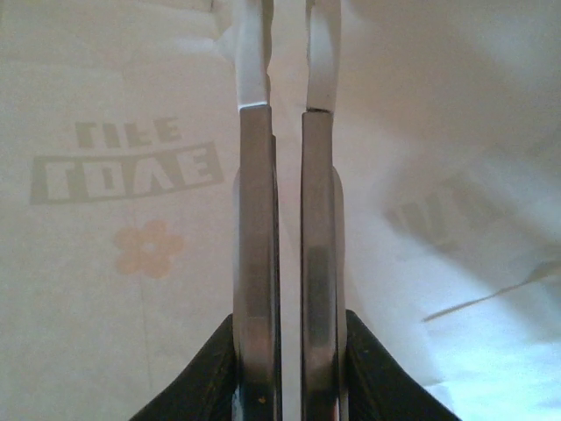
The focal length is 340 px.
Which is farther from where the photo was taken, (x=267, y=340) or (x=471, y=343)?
(x=471, y=343)

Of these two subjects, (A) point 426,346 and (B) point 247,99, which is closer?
(B) point 247,99

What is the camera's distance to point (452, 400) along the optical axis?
174 mm

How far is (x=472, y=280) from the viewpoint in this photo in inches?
5.87

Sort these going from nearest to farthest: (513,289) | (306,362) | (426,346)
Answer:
(306,362) → (513,289) → (426,346)

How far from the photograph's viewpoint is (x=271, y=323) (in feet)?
0.242

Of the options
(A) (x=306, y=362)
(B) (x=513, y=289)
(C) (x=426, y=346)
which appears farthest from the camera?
(C) (x=426, y=346)

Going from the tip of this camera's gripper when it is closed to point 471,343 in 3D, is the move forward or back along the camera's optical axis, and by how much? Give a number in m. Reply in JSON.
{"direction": "forward", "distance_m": 0.062}

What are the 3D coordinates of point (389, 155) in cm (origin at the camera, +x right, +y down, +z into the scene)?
(5.1, -2.7, 16.0)

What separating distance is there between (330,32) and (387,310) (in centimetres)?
14.6

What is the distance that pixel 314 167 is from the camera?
0.261ft

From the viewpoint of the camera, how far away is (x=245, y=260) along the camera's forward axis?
0.077m

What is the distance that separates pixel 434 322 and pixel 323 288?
0.397 ft

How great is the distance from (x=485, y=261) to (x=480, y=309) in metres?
0.023

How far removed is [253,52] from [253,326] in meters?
0.066

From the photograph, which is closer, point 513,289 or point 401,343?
point 513,289

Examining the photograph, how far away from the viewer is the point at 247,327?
7.3 centimetres

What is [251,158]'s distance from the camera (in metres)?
0.081

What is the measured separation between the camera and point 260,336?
7.2 cm

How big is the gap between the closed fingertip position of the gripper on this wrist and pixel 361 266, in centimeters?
10.1

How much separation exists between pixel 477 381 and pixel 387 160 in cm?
11.4

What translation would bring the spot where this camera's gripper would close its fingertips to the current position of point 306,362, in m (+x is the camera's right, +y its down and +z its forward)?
(0.003, -0.003, -0.030)

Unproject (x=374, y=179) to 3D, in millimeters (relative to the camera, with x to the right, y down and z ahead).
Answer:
(46, -17, 168)

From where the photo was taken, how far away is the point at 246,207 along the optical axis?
0.079 metres

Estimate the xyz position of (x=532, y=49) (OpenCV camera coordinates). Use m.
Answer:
(0.087, -0.057, 0.117)

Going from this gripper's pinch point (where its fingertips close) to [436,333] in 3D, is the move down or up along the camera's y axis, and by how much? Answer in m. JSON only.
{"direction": "down", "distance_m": 0.028}
